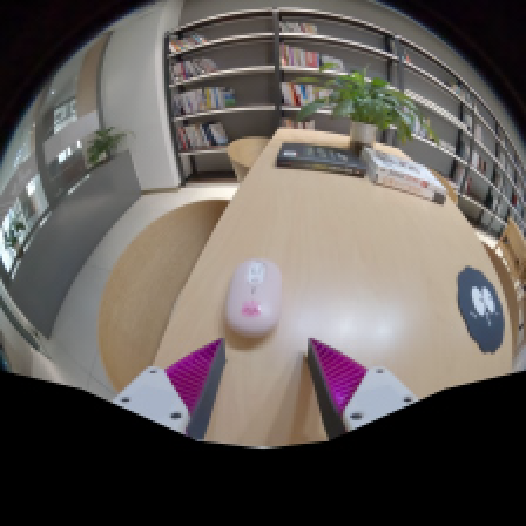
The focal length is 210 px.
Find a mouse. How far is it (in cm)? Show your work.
Pixel: (254, 292)
Endpoints: (228, 298), (280, 298)
Apparent size = 280 - 228 = 52 px
Physical size: about 5.4 cm
Depth = focal length * physical size / apparent size = 210 * 5.4 / 52 = 21.8 cm
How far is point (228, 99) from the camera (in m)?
1.538
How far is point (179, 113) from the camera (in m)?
1.603
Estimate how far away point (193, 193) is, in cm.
208.6
